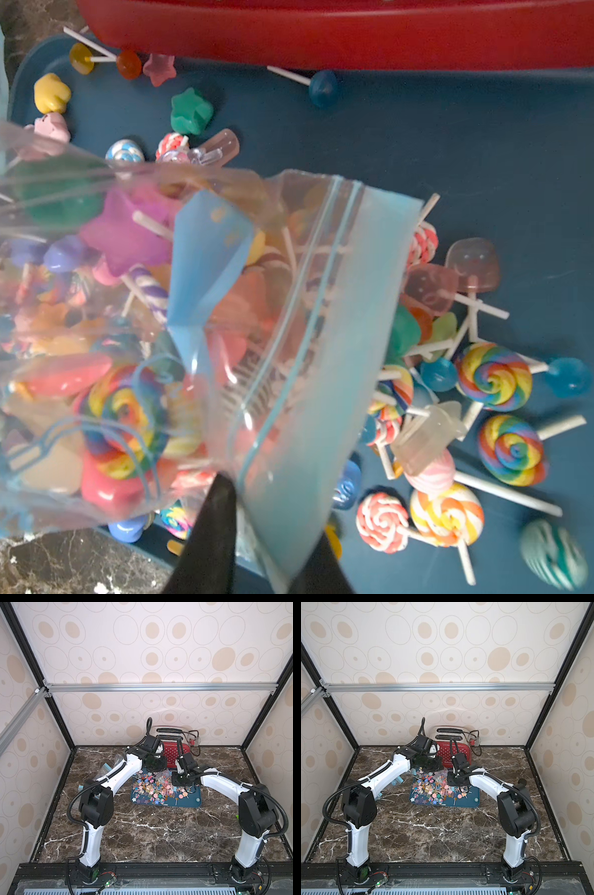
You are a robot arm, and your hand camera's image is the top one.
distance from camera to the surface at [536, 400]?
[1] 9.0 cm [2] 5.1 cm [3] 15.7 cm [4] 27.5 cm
[3]
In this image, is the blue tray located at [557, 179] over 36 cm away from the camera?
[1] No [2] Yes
[1]
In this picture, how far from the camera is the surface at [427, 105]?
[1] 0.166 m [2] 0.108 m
[1]
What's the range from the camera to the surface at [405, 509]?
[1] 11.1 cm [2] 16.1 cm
[2]
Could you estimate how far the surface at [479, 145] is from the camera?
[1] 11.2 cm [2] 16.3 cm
[2]
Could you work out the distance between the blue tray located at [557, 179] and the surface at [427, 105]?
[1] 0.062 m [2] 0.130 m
[1]
